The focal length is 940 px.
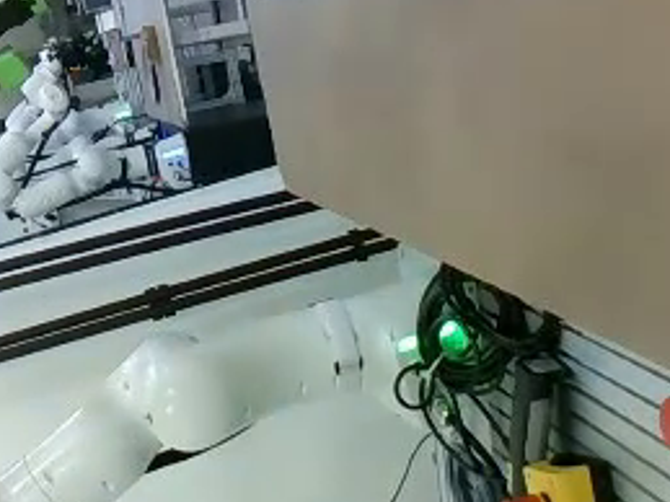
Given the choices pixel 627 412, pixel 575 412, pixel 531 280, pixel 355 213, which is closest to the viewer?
pixel 531 280

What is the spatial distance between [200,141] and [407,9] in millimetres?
2599

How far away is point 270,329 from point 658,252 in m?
0.634

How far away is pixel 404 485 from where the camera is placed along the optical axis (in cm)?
231.2

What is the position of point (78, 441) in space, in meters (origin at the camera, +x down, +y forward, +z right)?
(0.197, 0.930, -0.266)

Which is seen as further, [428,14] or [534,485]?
[534,485]

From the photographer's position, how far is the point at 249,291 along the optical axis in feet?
5.934

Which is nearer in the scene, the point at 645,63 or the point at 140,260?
the point at 645,63

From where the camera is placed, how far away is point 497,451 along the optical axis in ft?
3.341

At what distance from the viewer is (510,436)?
37.84 inches

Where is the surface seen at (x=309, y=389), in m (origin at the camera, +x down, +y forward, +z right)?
(0.159, 1.063, -0.029)

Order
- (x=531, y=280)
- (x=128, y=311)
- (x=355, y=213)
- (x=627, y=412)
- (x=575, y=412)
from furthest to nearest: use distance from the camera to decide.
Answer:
(x=128, y=311) > (x=355, y=213) > (x=575, y=412) > (x=627, y=412) > (x=531, y=280)

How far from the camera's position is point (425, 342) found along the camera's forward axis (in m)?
1.037

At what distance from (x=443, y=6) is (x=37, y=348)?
48.06 inches

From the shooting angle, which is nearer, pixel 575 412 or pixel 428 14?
pixel 428 14

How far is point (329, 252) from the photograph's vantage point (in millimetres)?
1809

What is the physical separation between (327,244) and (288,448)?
60.7 cm

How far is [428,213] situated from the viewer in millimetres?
789

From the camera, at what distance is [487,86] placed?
62.8 centimetres

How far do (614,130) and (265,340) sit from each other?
2.029ft

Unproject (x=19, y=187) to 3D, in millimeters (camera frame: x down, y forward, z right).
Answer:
(-249, 3369, -1184)

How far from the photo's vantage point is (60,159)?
3504 mm

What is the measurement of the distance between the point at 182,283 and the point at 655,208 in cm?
134.3
